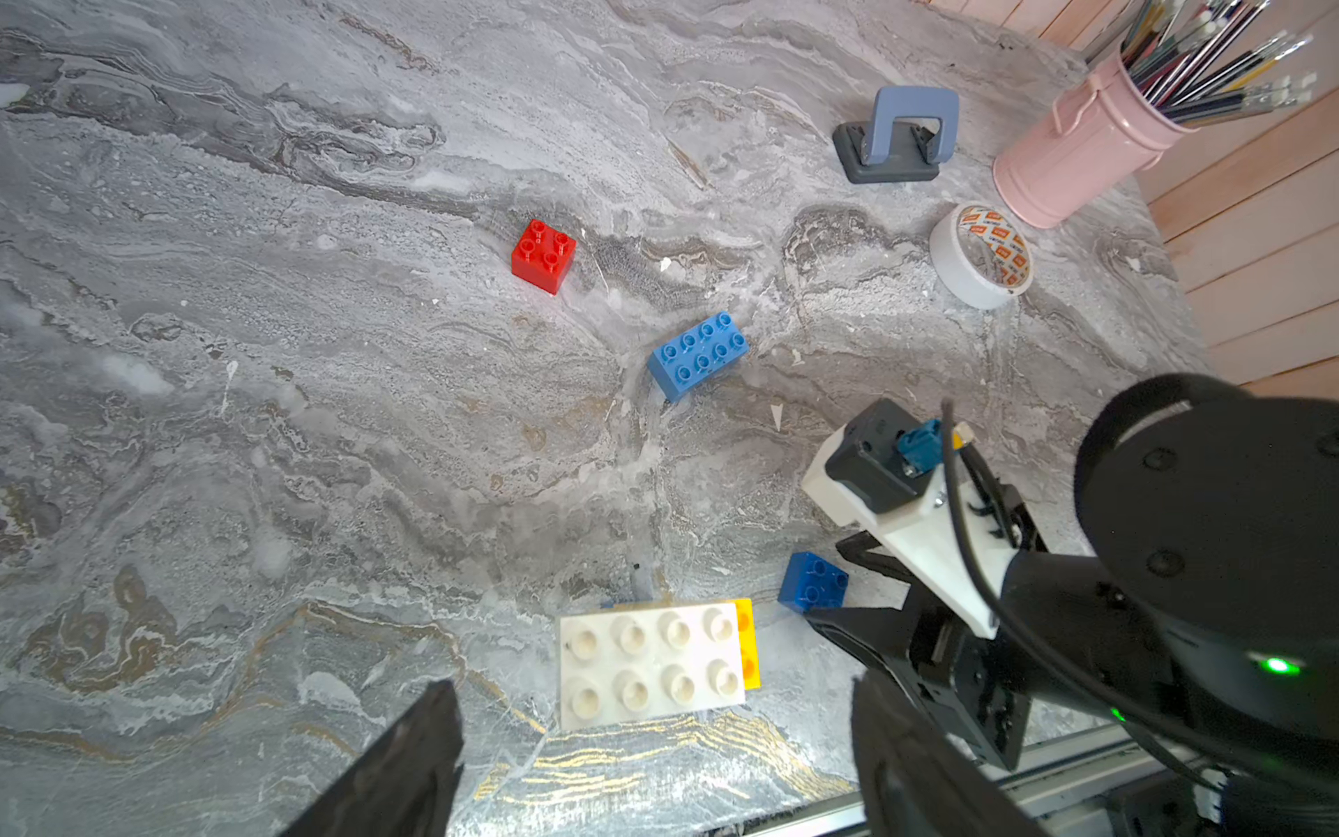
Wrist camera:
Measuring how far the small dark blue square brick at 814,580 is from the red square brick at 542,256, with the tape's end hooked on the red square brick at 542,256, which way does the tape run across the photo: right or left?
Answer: right
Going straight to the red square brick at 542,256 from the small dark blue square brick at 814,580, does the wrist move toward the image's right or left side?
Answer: left
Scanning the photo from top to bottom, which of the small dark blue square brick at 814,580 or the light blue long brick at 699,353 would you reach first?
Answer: the light blue long brick
